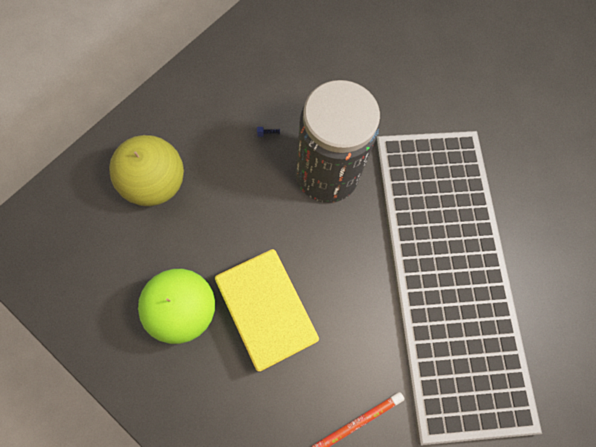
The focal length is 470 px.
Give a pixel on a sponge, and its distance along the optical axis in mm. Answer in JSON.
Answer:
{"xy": [266, 310], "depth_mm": 497}

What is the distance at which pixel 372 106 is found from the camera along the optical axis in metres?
0.450

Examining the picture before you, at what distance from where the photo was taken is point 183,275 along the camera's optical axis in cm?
48.3

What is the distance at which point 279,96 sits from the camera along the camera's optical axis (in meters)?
0.621

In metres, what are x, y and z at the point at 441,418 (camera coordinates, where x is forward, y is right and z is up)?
(0.491, 0.150, -0.204)

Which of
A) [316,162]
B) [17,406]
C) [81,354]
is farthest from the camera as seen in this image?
[17,406]

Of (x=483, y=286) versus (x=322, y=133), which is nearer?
(x=322, y=133)

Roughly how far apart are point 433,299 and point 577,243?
0.202 meters

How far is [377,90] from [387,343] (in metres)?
0.330

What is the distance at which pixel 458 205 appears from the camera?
0.564 m

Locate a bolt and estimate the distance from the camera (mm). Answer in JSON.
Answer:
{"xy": [263, 132], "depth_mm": 593}

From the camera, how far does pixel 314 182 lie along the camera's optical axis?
52.6cm

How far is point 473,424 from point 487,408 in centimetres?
2.3

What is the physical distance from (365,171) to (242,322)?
24.3 centimetres

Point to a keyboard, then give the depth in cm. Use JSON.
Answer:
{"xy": [454, 291], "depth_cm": 53.2}

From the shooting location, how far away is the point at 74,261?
0.544 meters

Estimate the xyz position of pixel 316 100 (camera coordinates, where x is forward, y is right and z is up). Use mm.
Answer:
(450, 17, 118)

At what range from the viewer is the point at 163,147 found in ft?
1.707

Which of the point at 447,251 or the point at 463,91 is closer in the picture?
the point at 447,251

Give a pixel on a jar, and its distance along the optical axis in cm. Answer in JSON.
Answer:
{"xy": [335, 139], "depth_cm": 43.7}

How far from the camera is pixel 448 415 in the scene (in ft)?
1.624
